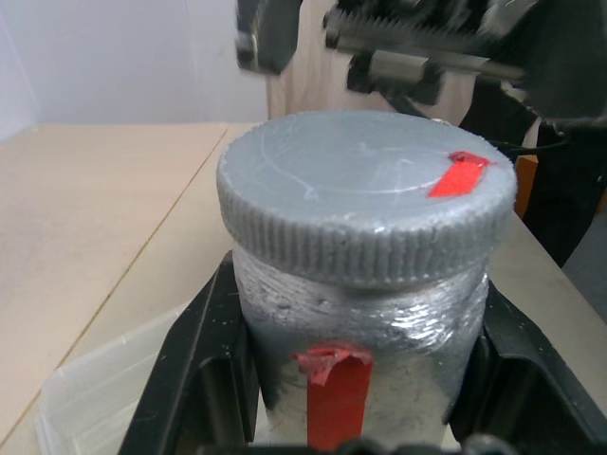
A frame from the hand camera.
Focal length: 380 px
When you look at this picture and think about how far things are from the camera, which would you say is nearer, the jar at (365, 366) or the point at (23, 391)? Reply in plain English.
The jar at (365, 366) is the nearer one.

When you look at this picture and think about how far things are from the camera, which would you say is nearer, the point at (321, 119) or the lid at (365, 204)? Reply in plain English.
The lid at (365, 204) is the nearer one.

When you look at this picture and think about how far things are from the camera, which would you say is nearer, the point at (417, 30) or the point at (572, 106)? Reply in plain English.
The point at (572, 106) is the nearer one.

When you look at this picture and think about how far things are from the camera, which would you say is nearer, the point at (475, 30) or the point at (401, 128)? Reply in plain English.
The point at (401, 128) is the nearer one.

